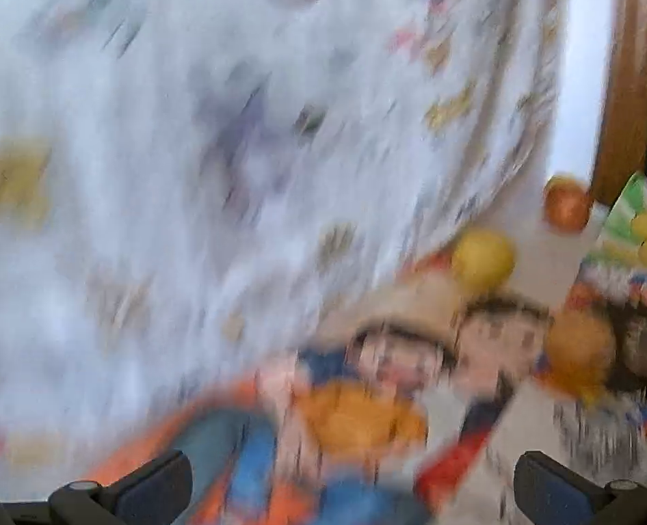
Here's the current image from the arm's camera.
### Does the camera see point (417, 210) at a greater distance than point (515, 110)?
No.

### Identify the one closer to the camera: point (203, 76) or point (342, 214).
point (203, 76)

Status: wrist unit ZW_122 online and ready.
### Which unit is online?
The unit online is ZW_122.

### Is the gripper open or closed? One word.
Open

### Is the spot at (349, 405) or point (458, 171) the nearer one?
spot at (349, 405)

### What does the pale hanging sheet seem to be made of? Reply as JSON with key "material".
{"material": "fabric"}

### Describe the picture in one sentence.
A blurry view past two dark gripper fingers shows a pale patterned cloth hanging beside a surface printed with cartoon people, with several round yellow and orange objects on it.

